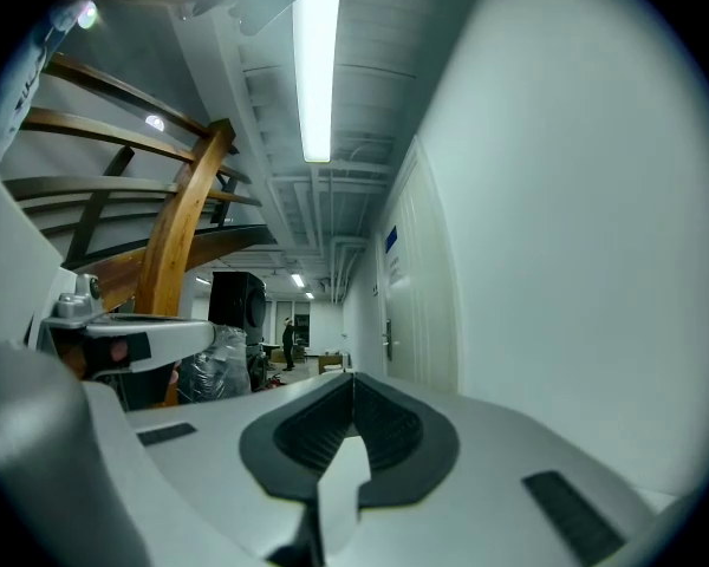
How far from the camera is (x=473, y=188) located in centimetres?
47.6

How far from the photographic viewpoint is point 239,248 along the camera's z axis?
4.386 feet

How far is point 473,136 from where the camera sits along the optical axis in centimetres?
42.5

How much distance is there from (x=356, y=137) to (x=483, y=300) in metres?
1.383

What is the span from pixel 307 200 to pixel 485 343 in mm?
1686

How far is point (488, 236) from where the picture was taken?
0.436 metres

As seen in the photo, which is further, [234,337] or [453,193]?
[234,337]

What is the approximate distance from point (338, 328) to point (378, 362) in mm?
2555

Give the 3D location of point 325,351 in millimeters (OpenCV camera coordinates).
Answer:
(-653, 1532, 3838)

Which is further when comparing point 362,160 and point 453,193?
point 362,160

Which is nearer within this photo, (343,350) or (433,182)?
(433,182)

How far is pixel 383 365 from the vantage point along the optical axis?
139.4 cm

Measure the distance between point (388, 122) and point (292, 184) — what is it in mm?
1062

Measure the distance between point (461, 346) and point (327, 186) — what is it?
144.8 cm

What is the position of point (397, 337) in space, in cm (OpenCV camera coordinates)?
(29.0, 36.1, 115.1)

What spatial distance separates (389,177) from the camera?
1.305 m

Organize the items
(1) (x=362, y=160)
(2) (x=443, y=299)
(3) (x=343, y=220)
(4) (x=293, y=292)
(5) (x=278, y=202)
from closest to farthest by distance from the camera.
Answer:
1. (2) (x=443, y=299)
2. (1) (x=362, y=160)
3. (5) (x=278, y=202)
4. (3) (x=343, y=220)
5. (4) (x=293, y=292)

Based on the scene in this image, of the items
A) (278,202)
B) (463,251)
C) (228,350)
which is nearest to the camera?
(463,251)

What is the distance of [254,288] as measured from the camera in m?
1.844

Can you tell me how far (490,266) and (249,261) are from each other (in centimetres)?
356.1

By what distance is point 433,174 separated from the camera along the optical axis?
69.7 centimetres

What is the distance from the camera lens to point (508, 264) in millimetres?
372

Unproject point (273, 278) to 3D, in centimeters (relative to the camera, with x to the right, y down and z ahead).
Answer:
(-163.6, -11.1, 342.2)
